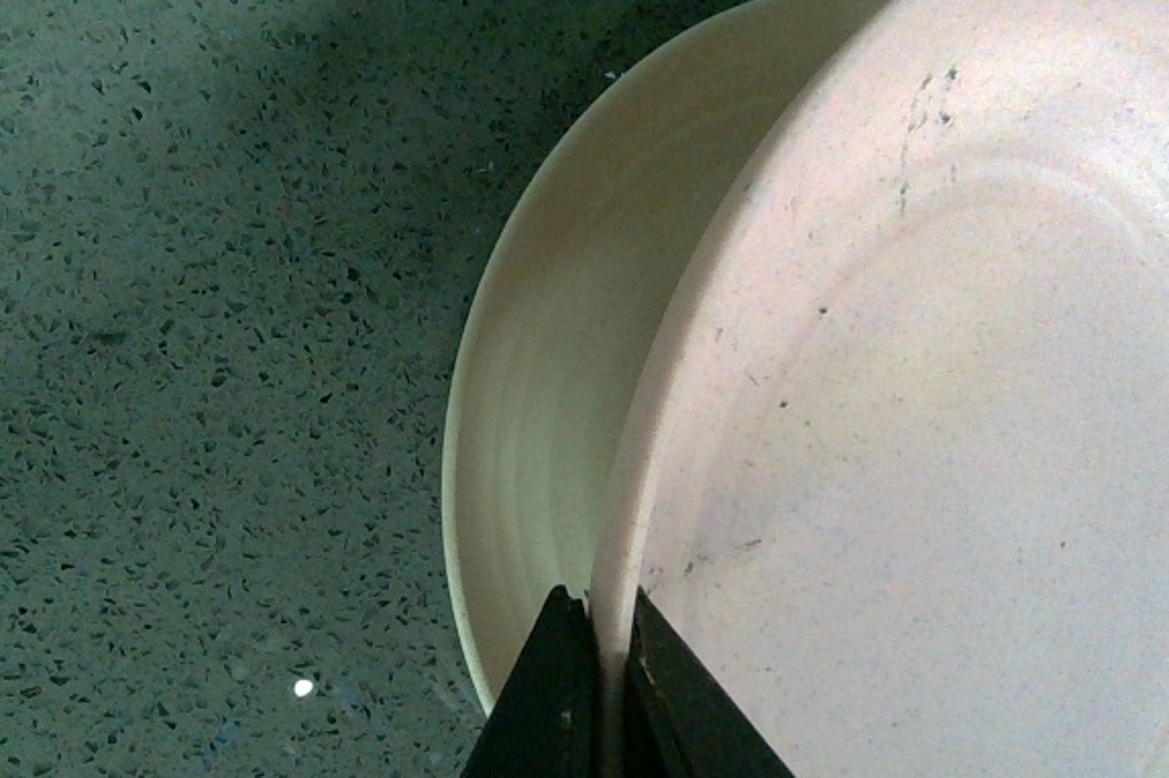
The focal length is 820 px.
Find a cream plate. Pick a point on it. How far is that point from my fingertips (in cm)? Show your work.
Where the fingertips would meet: pixel (587, 619), depth ≈ 10.2 cm
Cream plate: pixel (550, 394), depth ≈ 17.1 cm
Ahead = object depth − fingertip depth = 17.1 − 10.2 = 6.9 cm
Right of the fingertips ≈ -0.2 cm
Down from the fingertips ≈ -3.3 cm
Total distance = √(ahead² + right² + down²) = √(6.9² + (-0.2)² + (-3.3)²) = 7.7 cm
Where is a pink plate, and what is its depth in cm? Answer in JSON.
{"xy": [905, 457], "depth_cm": 13.5}
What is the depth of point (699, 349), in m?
0.085
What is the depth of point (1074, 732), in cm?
15.6
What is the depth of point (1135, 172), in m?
0.149
